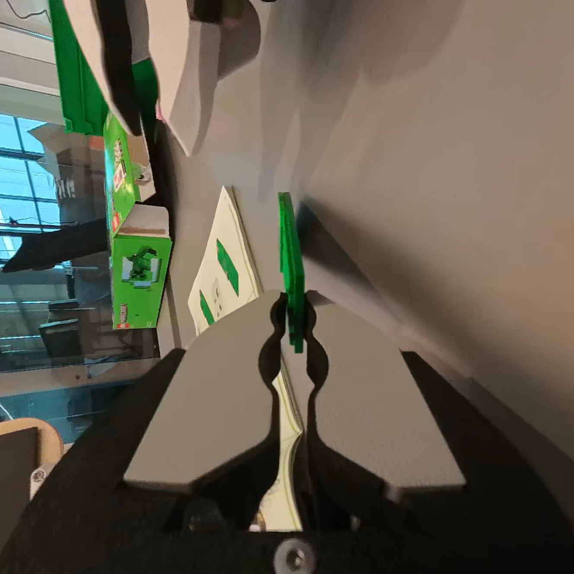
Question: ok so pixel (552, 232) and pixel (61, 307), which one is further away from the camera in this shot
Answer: Pixel (61, 307) is deeper.

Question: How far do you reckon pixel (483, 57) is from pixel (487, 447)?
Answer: That's roughly 10.6 cm.

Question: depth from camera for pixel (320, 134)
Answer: The camera is 17.8 cm from pixel (320, 134).

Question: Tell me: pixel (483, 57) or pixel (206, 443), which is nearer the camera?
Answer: Pixel (206, 443) sits closer.

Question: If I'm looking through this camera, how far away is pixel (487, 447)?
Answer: It's about 6.7 cm away.

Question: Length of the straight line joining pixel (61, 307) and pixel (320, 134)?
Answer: My estimate is 533.6 cm.

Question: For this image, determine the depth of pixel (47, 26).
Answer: Maybe 354.9 cm.

